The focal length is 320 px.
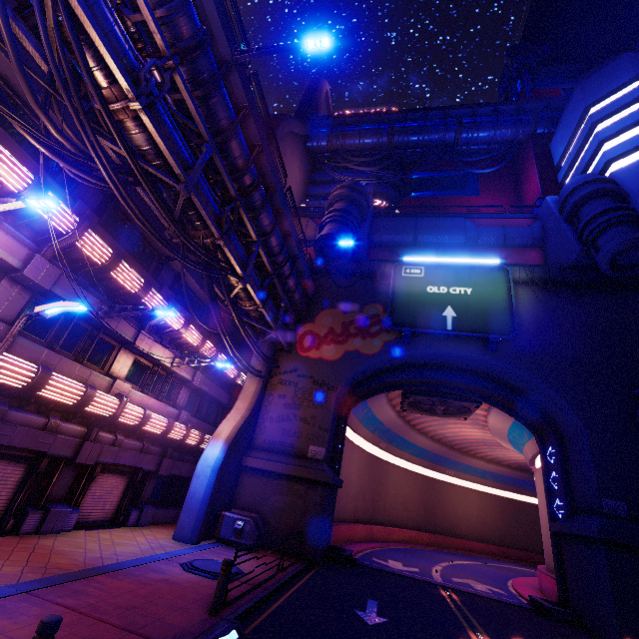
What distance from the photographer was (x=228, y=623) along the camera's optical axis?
7.20 meters

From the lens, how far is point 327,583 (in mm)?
13023

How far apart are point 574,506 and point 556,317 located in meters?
10.6

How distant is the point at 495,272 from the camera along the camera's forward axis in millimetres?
21438

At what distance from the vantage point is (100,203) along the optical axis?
12.5m

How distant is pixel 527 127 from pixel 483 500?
49081mm

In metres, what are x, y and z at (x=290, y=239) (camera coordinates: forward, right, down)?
(18.19, -1.68, -4.58)

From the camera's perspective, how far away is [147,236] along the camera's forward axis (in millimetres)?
14664

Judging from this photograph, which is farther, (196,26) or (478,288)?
(478,288)

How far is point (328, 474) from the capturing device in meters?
17.0

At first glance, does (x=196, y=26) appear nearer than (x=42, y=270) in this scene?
Yes

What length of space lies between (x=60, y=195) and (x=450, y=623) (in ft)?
65.2

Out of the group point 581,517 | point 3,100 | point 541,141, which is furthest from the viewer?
point 541,141

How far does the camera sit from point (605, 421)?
653 inches

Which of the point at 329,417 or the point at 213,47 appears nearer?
the point at 213,47

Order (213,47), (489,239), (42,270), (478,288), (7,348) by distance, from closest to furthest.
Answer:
1. (7,348)
2. (42,270)
3. (213,47)
4. (478,288)
5. (489,239)

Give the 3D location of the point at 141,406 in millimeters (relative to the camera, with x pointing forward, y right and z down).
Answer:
(14273, -7962, 3903)

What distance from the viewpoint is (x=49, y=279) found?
33.7ft

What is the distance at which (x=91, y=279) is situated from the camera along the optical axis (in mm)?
12281

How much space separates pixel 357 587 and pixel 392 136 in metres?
44.4

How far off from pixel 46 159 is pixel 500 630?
75.6 ft

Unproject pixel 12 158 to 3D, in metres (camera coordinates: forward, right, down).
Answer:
(8.74, -8.40, -4.41)

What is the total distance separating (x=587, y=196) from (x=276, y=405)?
78.8 ft
